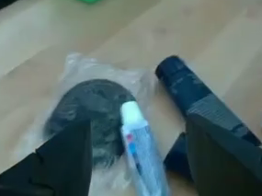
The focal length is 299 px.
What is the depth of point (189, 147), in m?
0.100
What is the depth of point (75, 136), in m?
0.085
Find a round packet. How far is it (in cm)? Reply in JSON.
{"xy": [90, 110], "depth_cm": 25.8}
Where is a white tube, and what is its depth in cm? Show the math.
Location: (144, 171)
Opposite edges: (131, 171), (162, 164)
Apparent span = sqrt((162 - 131)**2 + (171 - 164)**2) = 32 px
Actual span ~ 2.2 cm
Distance = focal length * actual span / apparent span = 299 * 2.2 / 32 = 20.6 cm
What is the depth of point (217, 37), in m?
0.326
